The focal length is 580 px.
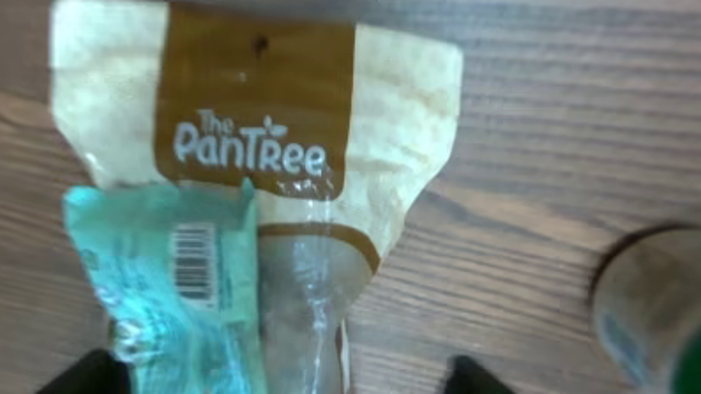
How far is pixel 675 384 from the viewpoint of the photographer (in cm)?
20.1

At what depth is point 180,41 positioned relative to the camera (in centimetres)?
20.0

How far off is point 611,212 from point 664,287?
40 millimetres

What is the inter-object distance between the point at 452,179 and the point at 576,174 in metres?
0.05

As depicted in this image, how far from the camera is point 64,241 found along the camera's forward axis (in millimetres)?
245

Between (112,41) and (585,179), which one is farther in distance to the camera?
(585,179)

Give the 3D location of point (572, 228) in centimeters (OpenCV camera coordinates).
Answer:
(9.2, 1.3, 25.4)

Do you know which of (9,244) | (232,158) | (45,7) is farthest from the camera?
(9,244)

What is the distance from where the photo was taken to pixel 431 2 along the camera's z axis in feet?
0.74

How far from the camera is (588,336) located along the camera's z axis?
0.27 m

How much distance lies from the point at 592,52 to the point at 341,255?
126mm

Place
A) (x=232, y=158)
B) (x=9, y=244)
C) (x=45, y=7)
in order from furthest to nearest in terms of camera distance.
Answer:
1. (x=9, y=244)
2. (x=45, y=7)
3. (x=232, y=158)

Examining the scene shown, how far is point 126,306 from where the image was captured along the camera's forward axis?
217 mm

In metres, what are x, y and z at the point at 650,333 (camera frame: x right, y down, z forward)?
(0.105, 0.048, 0.217)

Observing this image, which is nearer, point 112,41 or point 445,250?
point 112,41

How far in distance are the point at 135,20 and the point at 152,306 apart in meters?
0.11

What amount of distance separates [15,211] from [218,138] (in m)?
0.12

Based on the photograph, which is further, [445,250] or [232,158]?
[445,250]

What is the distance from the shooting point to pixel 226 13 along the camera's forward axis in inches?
8.73

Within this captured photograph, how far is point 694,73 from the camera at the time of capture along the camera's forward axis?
23.8 centimetres

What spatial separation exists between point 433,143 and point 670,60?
0.10 metres

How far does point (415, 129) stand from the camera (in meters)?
0.21

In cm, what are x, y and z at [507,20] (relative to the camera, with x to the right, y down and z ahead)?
(6.0, -6.9, 22.8)
